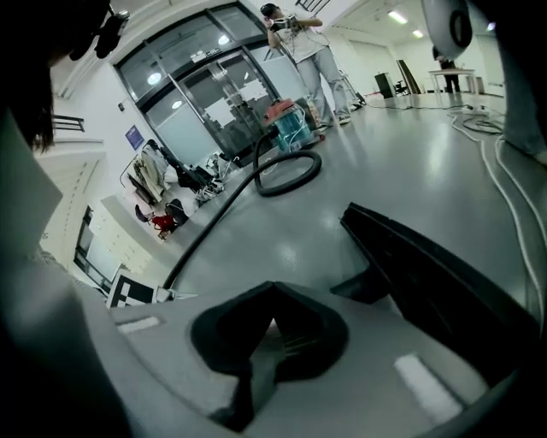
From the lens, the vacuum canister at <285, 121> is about 82 centimetres away.
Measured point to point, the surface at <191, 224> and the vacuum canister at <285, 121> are 140 centimetres apart.
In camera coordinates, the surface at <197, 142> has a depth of 225 centimetres.
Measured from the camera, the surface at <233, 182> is 179 centimetres away.
